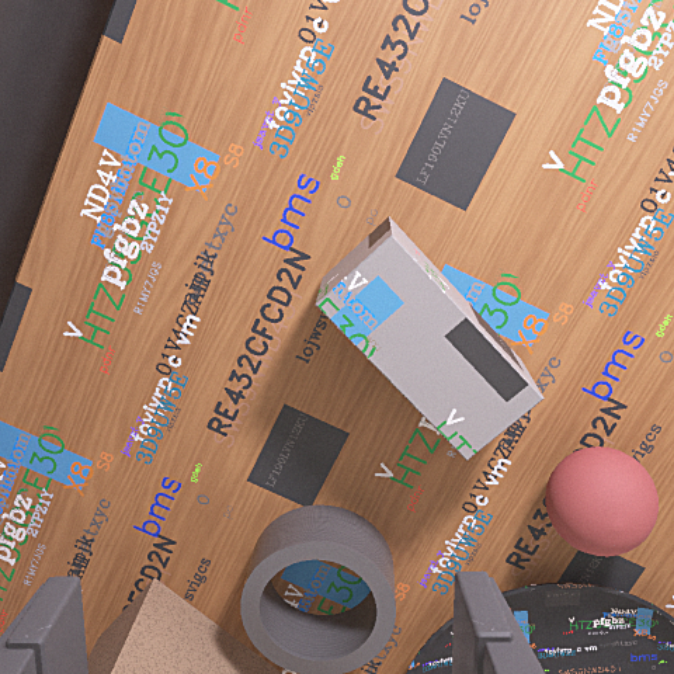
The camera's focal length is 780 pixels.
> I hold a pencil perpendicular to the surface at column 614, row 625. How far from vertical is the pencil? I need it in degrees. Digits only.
1
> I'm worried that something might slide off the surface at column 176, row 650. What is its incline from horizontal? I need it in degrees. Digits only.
90
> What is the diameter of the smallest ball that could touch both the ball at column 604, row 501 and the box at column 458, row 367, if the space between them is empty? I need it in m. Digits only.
0.060
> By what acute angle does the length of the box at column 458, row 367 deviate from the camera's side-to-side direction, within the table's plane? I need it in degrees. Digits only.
47
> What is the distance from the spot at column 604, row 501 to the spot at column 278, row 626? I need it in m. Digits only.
0.231
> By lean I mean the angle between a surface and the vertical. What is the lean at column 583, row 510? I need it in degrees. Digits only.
53
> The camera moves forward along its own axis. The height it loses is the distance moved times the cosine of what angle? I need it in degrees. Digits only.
17
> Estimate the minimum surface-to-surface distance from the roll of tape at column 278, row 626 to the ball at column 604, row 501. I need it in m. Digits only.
0.108
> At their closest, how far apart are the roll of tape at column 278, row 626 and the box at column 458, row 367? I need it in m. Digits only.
0.097
